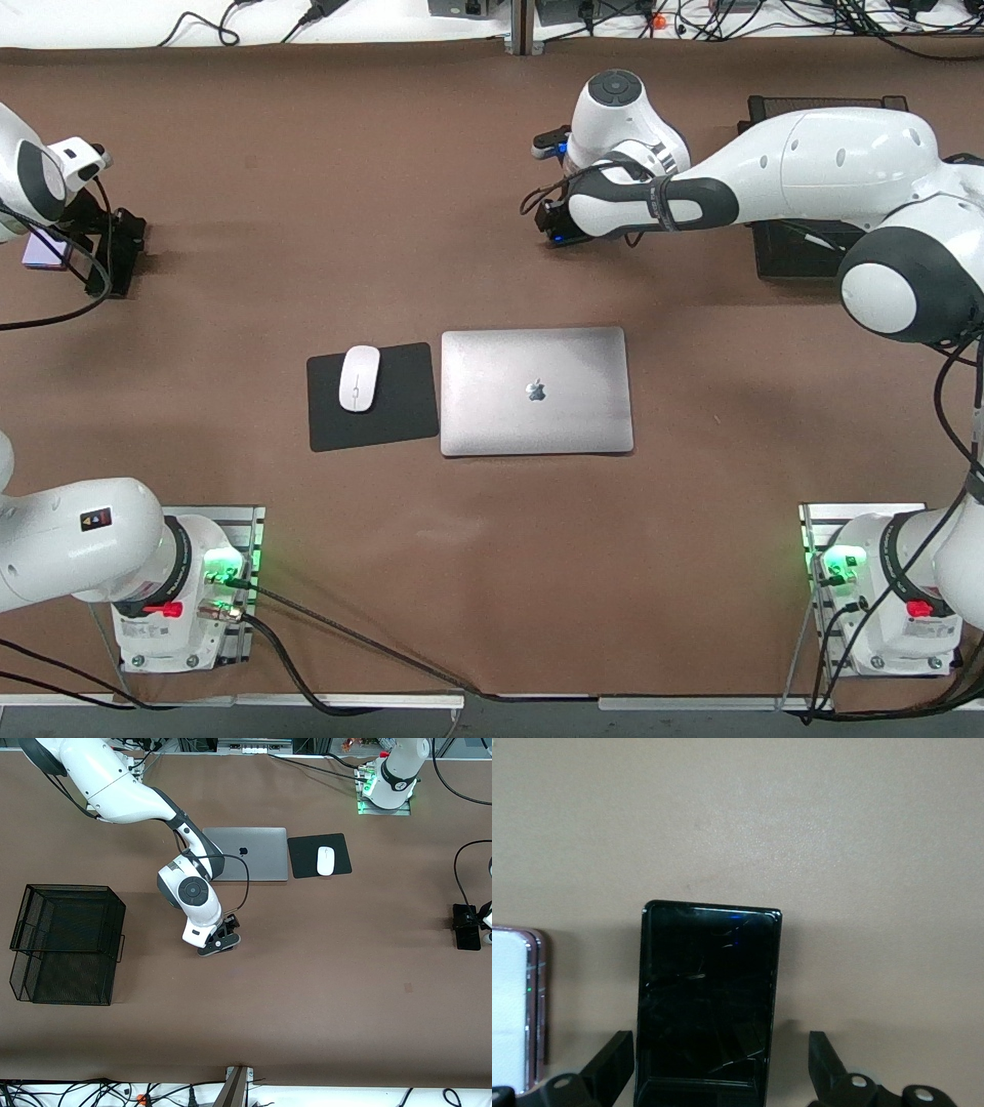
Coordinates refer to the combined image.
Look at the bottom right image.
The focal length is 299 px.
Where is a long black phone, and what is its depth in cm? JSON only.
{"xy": [708, 998], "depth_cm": 14.8}
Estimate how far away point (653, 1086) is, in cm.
15.0
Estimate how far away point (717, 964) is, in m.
0.147
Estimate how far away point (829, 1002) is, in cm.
16.5
